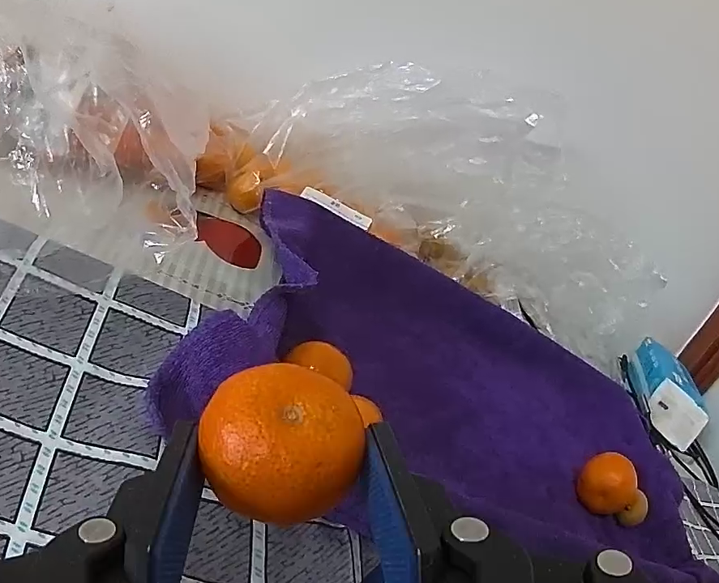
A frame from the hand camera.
In camera coordinates, the surface at (447, 193) has a depth of 437 mm.
The surface at (290, 444) lies at a distance from the surface at (491, 428) of about 230 mm.
The surface at (521, 355) appears at a camera distance of 383 mm.
Looking through the camera, the surface at (538, 504) is about 265 mm away.
Relative to the camera, the surface at (250, 417) sits at a depth of 103 mm.
Between the surface at (169, 144) and the surface at (290, 444), the one closer to the camera is the surface at (290, 444).
The camera's distance to the surface at (491, 428) comes out to 301 mm.
